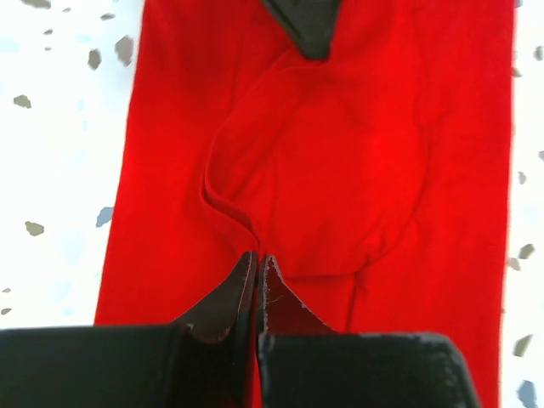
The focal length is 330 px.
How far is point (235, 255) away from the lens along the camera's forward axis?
20.1cm

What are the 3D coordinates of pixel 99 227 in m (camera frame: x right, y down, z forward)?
(-0.110, 0.013, 0.204)

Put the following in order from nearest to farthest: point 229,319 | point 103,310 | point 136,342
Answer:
point 136,342 → point 229,319 → point 103,310

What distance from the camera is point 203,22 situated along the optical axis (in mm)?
219

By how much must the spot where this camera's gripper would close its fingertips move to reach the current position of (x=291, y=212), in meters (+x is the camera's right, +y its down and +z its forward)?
(0.017, -0.021, 0.051)

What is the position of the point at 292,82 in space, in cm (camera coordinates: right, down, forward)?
(1.0, -7.9, 21.0)

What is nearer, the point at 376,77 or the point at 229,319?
the point at 229,319

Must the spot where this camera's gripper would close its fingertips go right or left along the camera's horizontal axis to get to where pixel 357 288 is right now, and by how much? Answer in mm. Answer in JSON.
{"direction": "right", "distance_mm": 57}

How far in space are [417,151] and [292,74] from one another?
0.310ft

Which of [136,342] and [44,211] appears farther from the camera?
[44,211]

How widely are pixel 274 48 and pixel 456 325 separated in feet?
0.679

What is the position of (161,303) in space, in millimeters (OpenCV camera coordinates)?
(-69, 57, 197)

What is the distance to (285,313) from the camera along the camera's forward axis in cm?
8.2

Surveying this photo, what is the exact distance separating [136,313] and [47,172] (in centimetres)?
10.4

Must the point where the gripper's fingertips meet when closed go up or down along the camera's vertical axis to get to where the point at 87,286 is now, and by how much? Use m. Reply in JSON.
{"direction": "down", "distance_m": 0.024}

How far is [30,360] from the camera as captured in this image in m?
0.031

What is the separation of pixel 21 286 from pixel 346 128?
0.725 ft

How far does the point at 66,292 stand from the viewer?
0.197m

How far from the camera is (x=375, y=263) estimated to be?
20.2cm

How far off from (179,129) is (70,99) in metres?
0.076

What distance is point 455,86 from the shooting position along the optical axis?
0.739 feet

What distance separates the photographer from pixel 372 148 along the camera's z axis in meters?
0.211

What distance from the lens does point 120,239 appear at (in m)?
0.199

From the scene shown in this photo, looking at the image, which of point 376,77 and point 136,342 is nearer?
point 136,342

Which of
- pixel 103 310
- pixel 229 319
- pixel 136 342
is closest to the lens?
pixel 136 342

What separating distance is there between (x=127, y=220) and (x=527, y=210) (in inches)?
10.49

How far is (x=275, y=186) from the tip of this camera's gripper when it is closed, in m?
0.067
